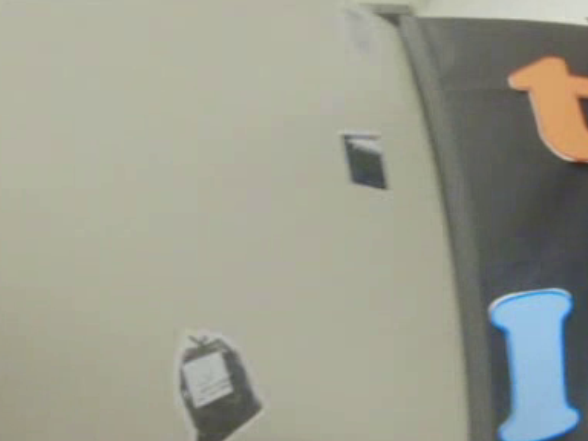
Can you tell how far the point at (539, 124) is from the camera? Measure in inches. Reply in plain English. From where the picture was taken, the point at (539, 124) is about 29.1 inches away.
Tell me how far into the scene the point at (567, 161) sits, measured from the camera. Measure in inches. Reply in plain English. In this image, the depth of the point at (567, 161) is roughly 28.4 inches.
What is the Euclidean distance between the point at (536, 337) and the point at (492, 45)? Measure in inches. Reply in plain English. distance from the point at (536, 337) to the point at (492, 45) is roughly 22.4 inches
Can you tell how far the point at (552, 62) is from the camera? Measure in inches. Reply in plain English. The range from the camera to the point at (552, 62) is 29.9 inches.
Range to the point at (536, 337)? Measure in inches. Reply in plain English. The point at (536, 337) appears at a camera distance of 26.8 inches.
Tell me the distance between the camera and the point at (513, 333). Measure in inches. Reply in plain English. The camera depth at the point at (513, 333) is 27.1 inches.
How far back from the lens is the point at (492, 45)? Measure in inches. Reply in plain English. Looking through the camera, the point at (492, 45) is about 30.8 inches away.
